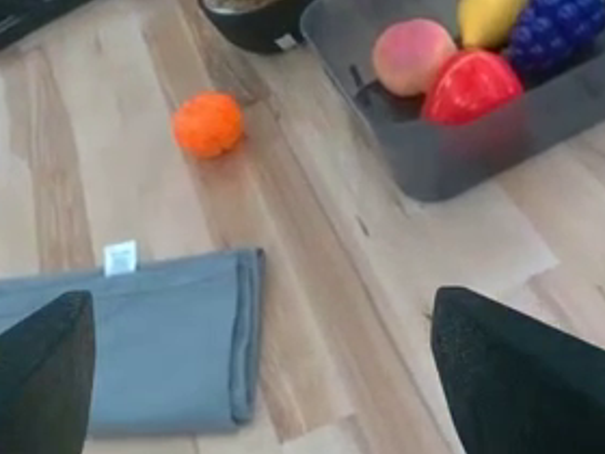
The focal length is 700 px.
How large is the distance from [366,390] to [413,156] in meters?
0.13

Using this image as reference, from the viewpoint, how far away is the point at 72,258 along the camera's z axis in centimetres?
50.9

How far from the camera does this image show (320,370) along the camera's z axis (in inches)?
15.67

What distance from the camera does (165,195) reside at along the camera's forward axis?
0.52 metres

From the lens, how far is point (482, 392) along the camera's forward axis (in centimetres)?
9.6

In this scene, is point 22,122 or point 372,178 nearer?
point 372,178

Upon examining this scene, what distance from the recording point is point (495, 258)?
0.41 meters

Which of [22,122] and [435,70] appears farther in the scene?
[22,122]

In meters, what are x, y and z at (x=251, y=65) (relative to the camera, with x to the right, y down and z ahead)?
(-0.043, -0.133, 0.574)

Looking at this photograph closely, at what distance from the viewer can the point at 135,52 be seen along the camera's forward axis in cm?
64.2

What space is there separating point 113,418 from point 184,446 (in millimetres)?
46

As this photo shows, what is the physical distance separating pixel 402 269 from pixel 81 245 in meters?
0.24

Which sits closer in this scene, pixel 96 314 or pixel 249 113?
pixel 96 314

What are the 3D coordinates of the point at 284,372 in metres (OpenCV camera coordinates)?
(-0.012, 0.082, 0.404)

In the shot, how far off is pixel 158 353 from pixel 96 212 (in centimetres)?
15.8

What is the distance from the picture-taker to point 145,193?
52.5 centimetres

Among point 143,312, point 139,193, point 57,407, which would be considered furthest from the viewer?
point 139,193

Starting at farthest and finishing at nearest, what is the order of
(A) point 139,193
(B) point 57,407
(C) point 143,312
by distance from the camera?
(A) point 139,193
(C) point 143,312
(B) point 57,407

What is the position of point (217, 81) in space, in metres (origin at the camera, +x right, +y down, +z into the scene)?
(-0.073, -0.122, 0.578)

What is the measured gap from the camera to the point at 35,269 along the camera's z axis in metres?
0.52

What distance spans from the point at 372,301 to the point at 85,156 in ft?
0.96

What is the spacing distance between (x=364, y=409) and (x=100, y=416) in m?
0.15

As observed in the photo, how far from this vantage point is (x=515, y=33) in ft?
1.49
